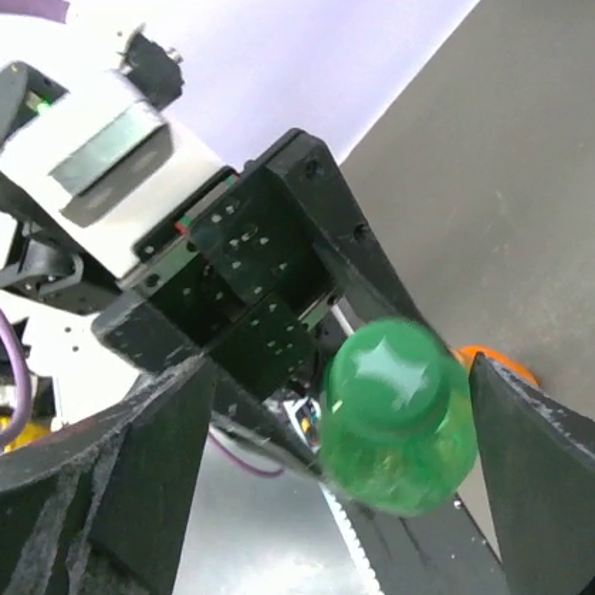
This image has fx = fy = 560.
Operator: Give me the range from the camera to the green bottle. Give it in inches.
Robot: I'd say 6.3 in.
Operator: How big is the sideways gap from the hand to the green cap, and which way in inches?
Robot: Probably 0.4 in right.
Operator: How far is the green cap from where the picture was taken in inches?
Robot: The depth is 6.3 in.
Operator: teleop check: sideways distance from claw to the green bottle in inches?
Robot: Looks like 0.6 in right.
